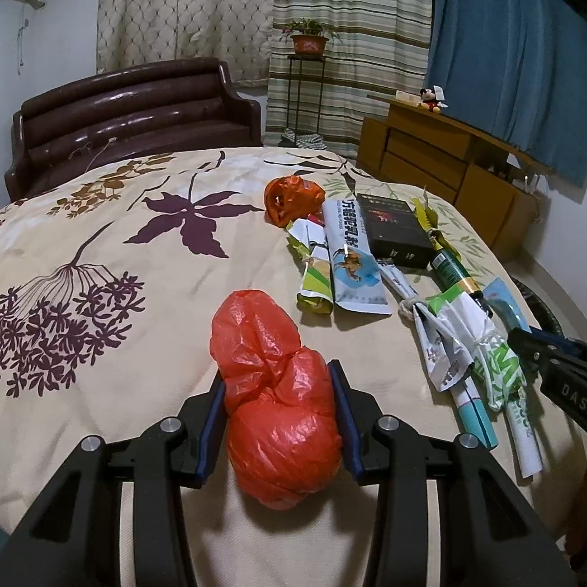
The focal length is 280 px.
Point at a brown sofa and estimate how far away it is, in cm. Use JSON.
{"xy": [130, 121], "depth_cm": 155.0}
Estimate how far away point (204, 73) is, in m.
1.72
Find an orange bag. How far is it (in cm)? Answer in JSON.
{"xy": [293, 198], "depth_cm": 22.2}
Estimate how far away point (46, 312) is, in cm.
15.1
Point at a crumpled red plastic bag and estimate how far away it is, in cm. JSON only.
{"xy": [275, 393], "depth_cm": 9.3}
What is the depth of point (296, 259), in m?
0.20
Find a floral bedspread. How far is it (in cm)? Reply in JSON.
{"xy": [94, 253], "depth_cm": 20.0}
